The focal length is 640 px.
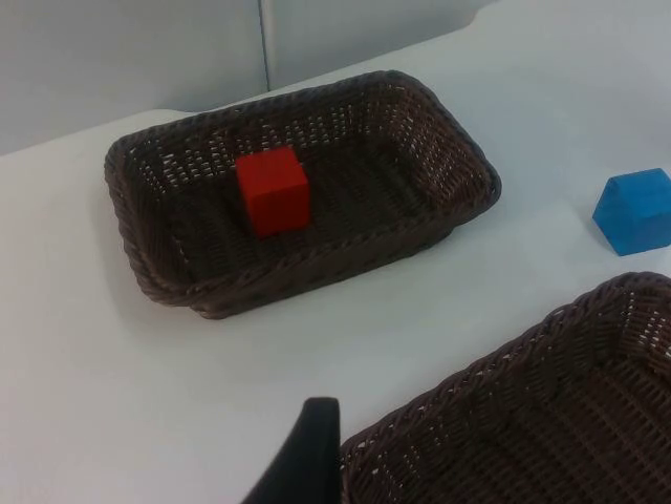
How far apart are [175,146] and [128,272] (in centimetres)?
11.5

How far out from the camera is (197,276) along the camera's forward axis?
52.0 centimetres

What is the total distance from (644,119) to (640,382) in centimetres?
32.7

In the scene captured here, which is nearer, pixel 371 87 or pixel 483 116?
pixel 371 87

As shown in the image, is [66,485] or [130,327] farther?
[130,327]

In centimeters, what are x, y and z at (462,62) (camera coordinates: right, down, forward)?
(13.9, -22.8, 73.3)

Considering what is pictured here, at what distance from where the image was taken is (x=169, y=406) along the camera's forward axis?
0.466m

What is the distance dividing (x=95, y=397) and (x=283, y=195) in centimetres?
20.5

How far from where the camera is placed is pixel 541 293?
53.1 cm

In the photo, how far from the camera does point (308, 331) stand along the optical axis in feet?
1.661

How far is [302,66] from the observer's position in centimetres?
73.5

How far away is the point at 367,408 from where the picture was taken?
0.465 metres

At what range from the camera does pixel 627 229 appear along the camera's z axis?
53.5 centimetres

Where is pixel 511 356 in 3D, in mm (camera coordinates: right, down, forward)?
(112, 61, 424)

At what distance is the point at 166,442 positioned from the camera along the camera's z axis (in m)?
0.449

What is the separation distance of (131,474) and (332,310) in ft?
0.620

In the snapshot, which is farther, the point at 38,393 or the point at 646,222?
the point at 646,222

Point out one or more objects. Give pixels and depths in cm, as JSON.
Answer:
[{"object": "red cube", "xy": [274, 191], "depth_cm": 50.7}, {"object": "blue cube", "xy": [636, 210], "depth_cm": 52.4}]
